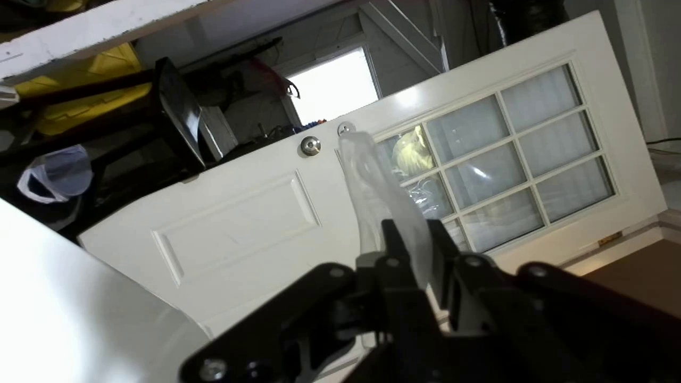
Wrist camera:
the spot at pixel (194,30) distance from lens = 188 centimeters
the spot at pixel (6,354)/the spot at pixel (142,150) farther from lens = The spot at pixel (142,150)
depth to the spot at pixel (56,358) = 15 centimeters
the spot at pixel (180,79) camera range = 147 centimeters
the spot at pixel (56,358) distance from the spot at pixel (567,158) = 167 centimeters
